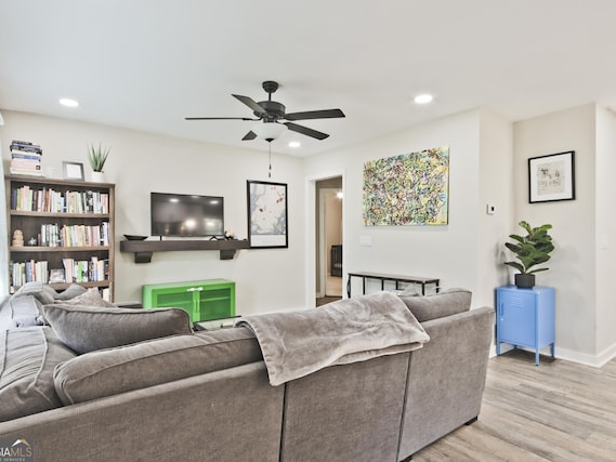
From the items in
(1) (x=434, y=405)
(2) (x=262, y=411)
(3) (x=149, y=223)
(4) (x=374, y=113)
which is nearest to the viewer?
(2) (x=262, y=411)

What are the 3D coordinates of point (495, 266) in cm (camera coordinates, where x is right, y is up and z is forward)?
(191, -37, 383)

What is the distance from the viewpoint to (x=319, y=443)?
154cm

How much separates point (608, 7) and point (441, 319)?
1931 millimetres

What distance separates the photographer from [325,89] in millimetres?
3183

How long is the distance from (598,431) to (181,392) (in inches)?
101

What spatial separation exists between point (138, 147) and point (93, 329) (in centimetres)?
364

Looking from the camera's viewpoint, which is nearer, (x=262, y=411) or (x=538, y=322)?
(x=262, y=411)

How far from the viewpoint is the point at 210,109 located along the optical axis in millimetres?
3714

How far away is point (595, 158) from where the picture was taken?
349 centimetres

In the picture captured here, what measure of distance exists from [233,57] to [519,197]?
3255mm

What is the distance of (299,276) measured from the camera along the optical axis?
590cm

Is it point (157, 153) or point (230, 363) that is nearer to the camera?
point (230, 363)

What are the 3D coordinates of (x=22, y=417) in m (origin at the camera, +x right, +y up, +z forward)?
(-0.75, -0.49, 0.99)

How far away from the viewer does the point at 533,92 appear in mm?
3255

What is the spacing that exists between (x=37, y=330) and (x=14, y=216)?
2913 mm

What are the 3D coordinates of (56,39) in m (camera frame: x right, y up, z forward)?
(-1.60, 1.22, 2.41)

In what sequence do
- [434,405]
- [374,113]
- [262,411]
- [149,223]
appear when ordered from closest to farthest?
[262,411], [434,405], [374,113], [149,223]

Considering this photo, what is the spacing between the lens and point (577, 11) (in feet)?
6.80

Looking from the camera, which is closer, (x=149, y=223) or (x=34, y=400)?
(x=34, y=400)

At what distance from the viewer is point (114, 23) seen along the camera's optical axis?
222cm

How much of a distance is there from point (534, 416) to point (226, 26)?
3.19 meters

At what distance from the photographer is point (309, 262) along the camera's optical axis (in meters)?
5.94
